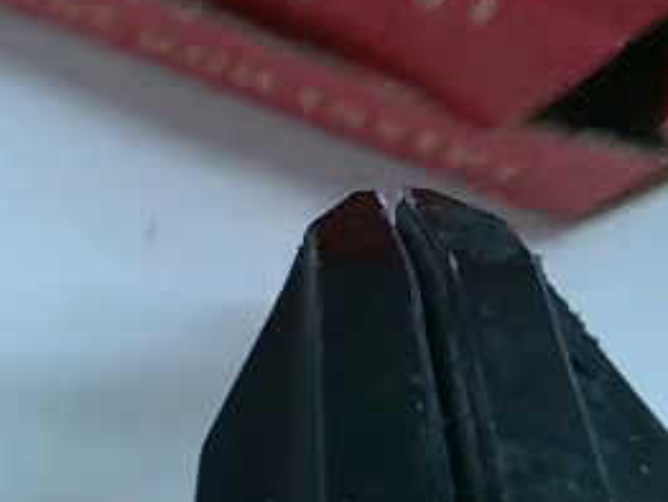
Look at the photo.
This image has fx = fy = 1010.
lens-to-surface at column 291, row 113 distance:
6.1 inches
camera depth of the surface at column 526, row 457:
2.5 inches
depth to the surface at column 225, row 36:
5.5 inches
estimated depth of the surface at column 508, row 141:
5.5 inches
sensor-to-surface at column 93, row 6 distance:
5.7 inches
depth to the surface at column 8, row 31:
6.4 inches
